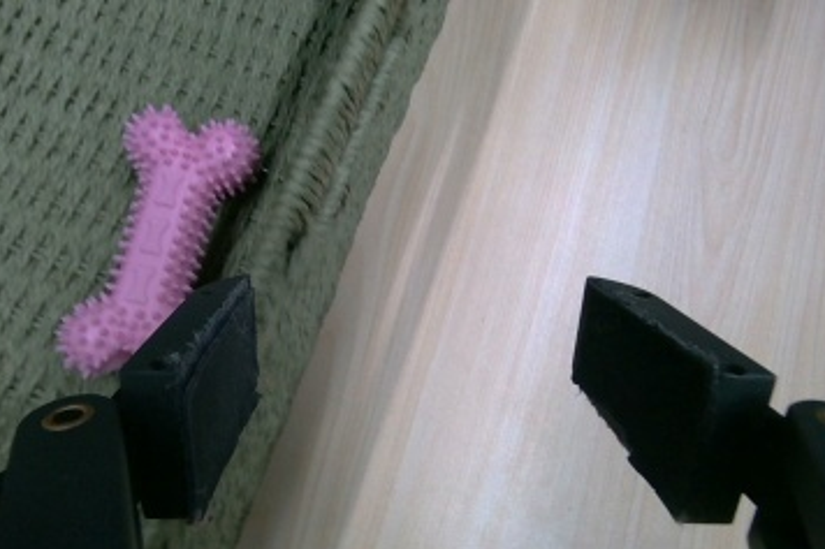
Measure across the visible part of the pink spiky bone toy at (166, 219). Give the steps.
Physical size ≈ 10.2 cm
Endpoints: (117, 370), (195, 132)
Size in pixels = √((195 − 117)² + (370 − 132)²) = 250 px
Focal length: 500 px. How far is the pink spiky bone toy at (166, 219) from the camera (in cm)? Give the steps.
Depth = focal length × physical size / size in pixels = 500 × 10.2 / 250 = 20.4 cm
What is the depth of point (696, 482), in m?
0.071
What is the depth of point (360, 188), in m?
0.204
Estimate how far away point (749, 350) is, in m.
0.235
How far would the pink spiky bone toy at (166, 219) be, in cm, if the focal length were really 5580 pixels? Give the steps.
Depth = focal length × physical size / size in pixels = 5580 × 10.2 / 250 = 227.7 cm
